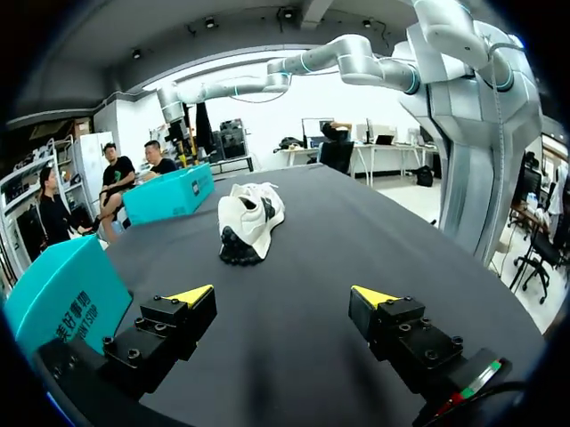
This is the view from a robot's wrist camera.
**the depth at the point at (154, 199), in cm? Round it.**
56 cm

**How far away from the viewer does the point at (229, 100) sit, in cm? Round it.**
278 cm

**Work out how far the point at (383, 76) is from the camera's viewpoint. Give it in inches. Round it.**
16 in

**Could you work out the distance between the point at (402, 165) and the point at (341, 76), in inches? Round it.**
165 in

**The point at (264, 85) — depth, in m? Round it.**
0.69 m

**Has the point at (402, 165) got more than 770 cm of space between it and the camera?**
No

